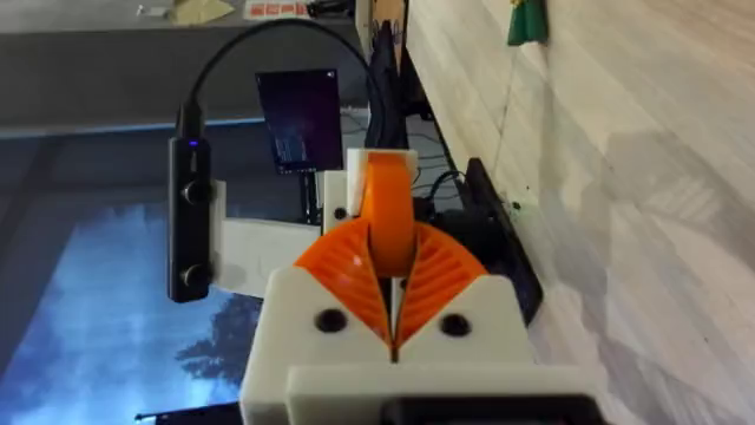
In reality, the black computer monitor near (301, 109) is 13 inches wide.
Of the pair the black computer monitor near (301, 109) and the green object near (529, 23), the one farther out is the black computer monitor.
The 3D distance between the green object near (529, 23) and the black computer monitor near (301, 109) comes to 67 inches.
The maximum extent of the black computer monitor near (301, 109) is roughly 19 inches.
